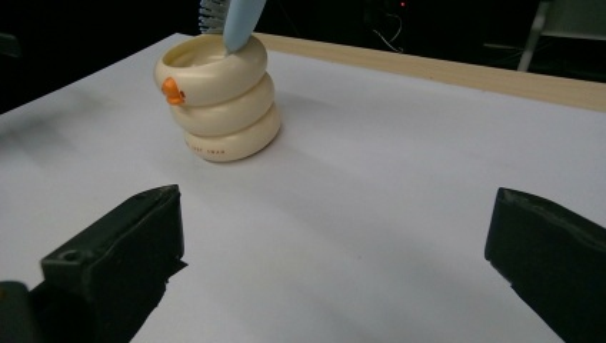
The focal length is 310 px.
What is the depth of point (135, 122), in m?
0.405
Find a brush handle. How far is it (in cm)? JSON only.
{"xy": [240, 25], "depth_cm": 23.0}
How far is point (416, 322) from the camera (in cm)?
18.0
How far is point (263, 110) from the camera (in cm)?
29.2
